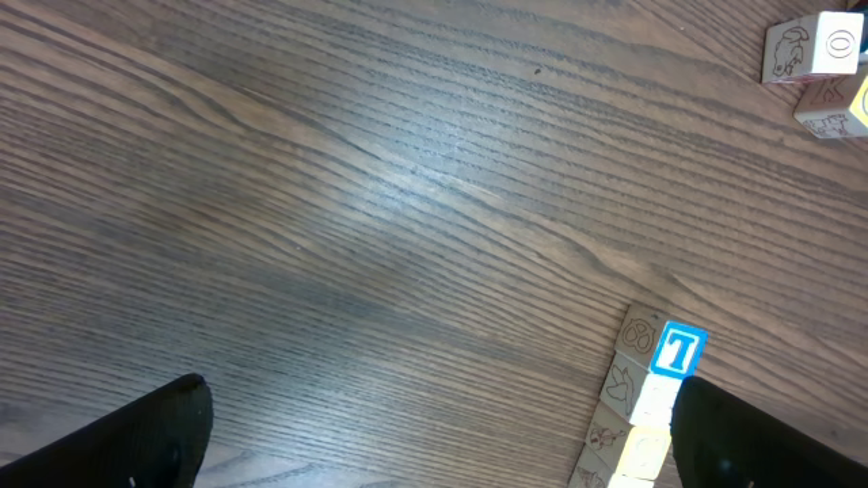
**Question:** Should the hand be moved left or right to match up with the pale wooden cube at (x=830, y=113)?
**Answer:** right

**Question:** From the camera, how far is the pale wooden cube at (x=830, y=113)?
**Answer:** 246 mm

**Question:** Estimate the vertical offset, in the gripper's own frame, from the end-effector axis to the pale wooden cube at (x=830, y=113).
**Answer:** up: 31 mm

